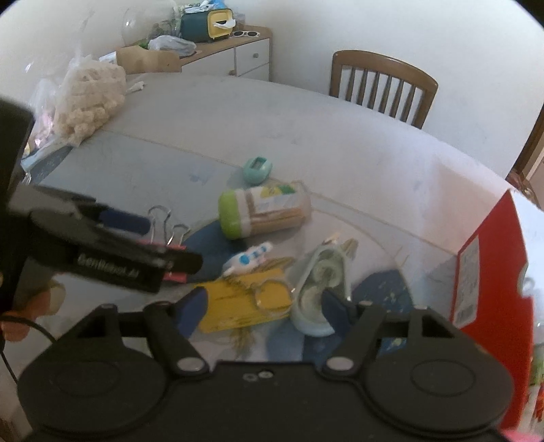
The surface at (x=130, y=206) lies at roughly 27.0 cm from the camera.
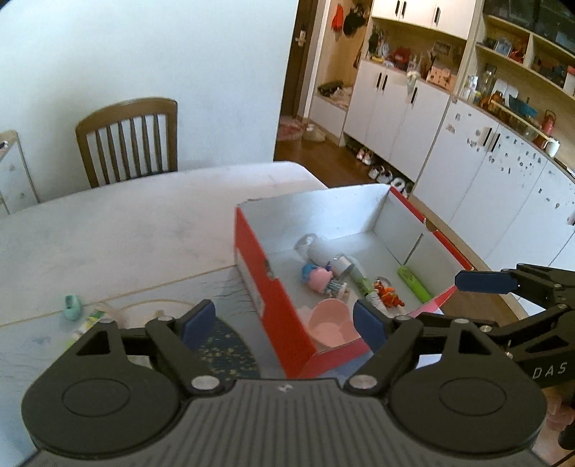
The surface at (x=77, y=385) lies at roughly 4.5 cm from the camera.
